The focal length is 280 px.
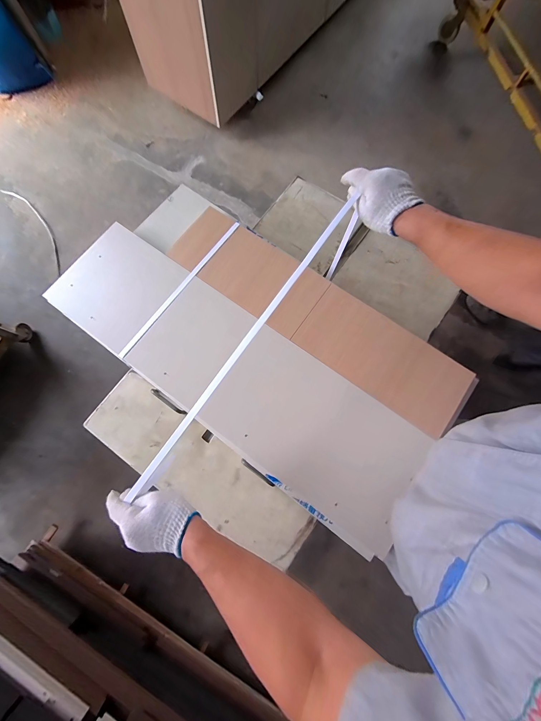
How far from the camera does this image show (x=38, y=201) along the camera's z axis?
1.56m

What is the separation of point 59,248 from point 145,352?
4.501 feet

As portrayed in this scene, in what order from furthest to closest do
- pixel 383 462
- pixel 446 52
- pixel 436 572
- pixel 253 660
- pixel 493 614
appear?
pixel 446 52
pixel 383 462
pixel 253 660
pixel 436 572
pixel 493 614

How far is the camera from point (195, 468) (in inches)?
25.39

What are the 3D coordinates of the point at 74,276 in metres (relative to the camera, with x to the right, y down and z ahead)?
(-0.470, -0.202, 0.671)

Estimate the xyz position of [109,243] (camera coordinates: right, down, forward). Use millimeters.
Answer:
(-392, -286, 683)

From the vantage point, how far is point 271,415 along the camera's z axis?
592 millimetres

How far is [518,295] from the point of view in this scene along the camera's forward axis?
14.96 inches

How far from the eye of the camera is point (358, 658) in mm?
301

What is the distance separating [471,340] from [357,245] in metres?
0.90

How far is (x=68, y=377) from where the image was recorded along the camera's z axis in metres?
1.38

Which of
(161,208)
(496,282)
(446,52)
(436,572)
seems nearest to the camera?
(436,572)

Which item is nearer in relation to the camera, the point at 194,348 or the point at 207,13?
the point at 194,348

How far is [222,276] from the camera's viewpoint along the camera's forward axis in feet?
2.19

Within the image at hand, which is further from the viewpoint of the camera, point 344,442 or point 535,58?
point 535,58

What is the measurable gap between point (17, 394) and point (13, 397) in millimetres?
21

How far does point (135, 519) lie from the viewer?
0.40m

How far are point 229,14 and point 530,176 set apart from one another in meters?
1.57

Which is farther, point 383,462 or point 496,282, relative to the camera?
point 383,462

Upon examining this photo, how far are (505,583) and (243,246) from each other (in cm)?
69.4

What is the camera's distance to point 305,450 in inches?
22.68

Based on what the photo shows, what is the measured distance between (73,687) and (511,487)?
1269 millimetres

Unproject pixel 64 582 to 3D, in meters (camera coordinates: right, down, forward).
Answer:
(-0.804, 0.866, 1.094)
